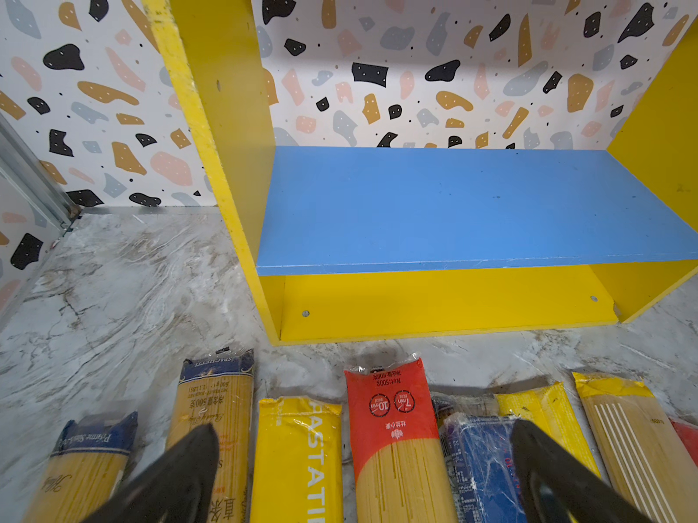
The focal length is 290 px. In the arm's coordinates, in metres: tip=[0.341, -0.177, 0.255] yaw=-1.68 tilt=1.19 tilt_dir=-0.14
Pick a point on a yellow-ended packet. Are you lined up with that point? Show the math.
Yellow-ended packet: at (298, 474)
Where the gripper would land if lowered vertically: (343, 516)
Gap right in the picture ≈ -0.043 m
Gap up in the picture ≈ 0.026 m
Picture right, in the arm's axes = (cos(yaw), sin(yaw)) = (cos(-1.68), sin(-1.68)) = (-0.109, -0.994)
Picture up, in the arm's axes = (-sin(yaw), cos(yaw)) = (0.994, -0.109)
Move = gap right × picture right + gap up × picture up = -0.043 × (-0.109, -0.994) + 0.026 × (0.994, -0.109) = (0.031, 0.040) m
Target = tip + move = (0.341, -0.177) + (0.031, 0.040) = (0.372, -0.137) m
Distance to move = √(0.031² + 0.040²) = 0.051 m
Lined up (within 0.02 m)? 0.051 ≥ 0.02, so no
